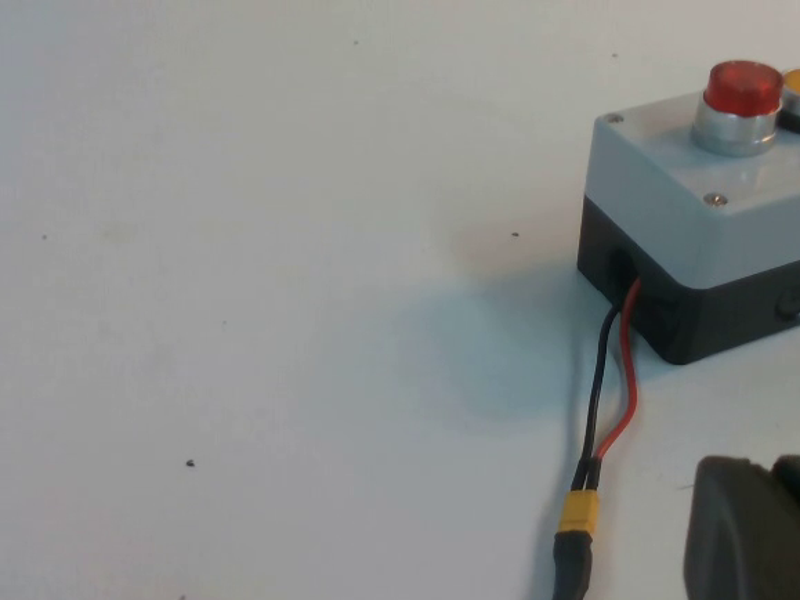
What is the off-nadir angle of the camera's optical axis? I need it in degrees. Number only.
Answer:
50
